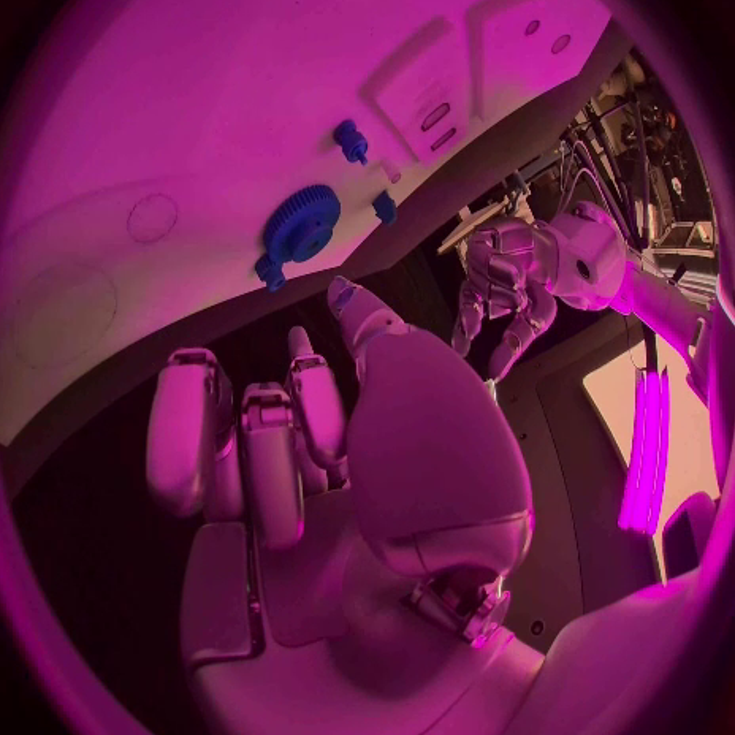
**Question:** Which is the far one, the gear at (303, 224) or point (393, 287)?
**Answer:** Point (393, 287) is the farther one.

